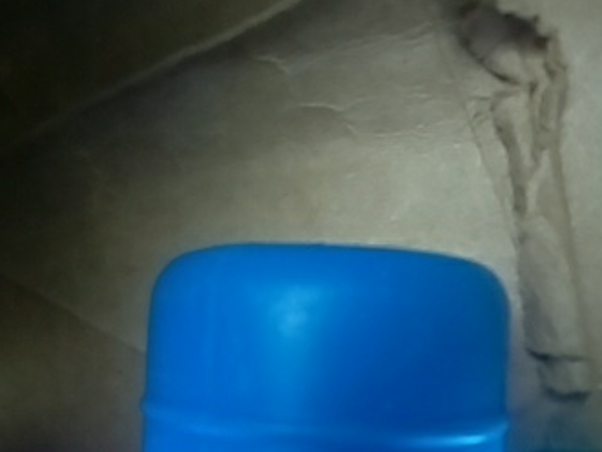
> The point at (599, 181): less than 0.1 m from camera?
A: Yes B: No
A: Yes
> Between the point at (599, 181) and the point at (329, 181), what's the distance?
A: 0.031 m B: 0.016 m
A: 0.031 m
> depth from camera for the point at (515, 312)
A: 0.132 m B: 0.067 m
B: 0.067 m
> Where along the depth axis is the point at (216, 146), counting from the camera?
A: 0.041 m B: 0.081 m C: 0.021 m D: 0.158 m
B: 0.081 m
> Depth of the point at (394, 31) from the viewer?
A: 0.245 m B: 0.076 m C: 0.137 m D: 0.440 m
B: 0.076 m
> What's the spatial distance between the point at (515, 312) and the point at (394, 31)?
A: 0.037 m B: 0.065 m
A: 0.037 m
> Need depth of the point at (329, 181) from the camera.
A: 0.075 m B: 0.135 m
A: 0.075 m
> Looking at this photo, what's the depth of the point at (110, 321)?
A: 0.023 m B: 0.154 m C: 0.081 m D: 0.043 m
C: 0.081 m
